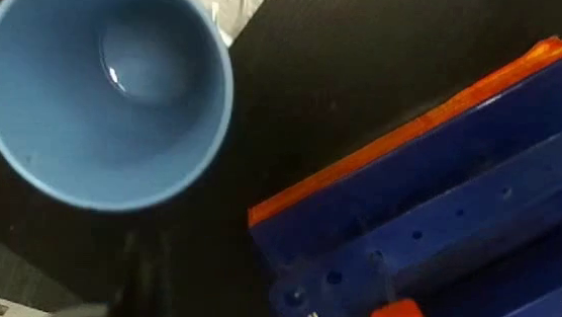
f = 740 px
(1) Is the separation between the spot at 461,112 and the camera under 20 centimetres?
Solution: nope
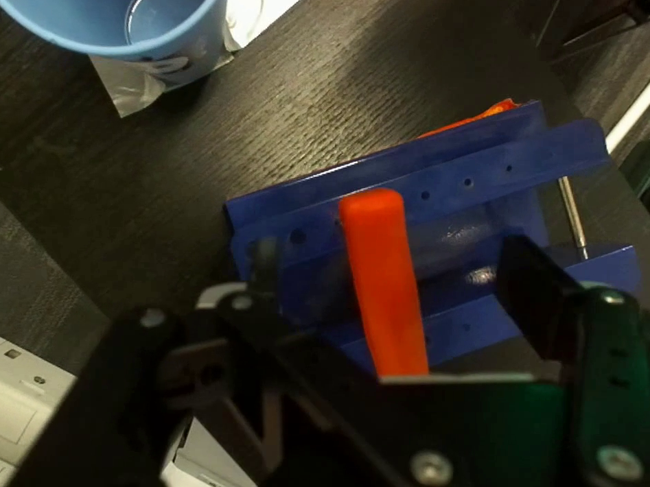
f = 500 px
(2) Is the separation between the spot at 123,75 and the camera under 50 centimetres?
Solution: yep
